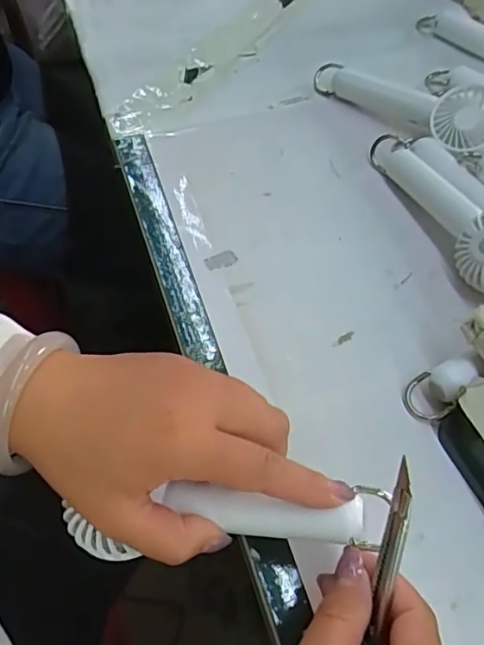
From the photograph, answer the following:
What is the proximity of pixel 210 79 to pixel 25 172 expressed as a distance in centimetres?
27.1

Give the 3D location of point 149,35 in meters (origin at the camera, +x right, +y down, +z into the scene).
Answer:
(-0.088, -0.274, 0.516)

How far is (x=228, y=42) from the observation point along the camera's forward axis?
0.520 meters

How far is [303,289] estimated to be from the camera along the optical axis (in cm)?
37.7

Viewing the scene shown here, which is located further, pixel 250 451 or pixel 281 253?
pixel 281 253

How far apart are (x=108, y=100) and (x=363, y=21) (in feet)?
0.954

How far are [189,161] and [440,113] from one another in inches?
8.34

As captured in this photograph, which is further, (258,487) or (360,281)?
(360,281)

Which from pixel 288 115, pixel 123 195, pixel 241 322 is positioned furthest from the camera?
pixel 123 195

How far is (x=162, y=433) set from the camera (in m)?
0.218

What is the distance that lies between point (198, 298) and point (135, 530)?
0.176m

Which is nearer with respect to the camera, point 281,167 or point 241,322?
point 241,322

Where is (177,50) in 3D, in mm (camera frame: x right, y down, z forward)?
(-61, -254, 505)

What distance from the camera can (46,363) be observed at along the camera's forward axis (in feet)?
0.805

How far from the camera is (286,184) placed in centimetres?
42.9

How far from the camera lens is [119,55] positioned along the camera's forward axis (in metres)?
0.489

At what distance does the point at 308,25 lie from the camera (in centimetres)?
55.8

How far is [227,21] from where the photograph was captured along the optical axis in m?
0.543

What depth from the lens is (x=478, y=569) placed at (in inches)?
11.42

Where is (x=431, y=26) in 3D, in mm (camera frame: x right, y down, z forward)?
(196, -305, 559)

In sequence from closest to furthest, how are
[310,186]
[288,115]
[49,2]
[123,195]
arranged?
[310,186], [288,115], [123,195], [49,2]

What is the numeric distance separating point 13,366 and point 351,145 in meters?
0.348

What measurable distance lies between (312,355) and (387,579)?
155mm
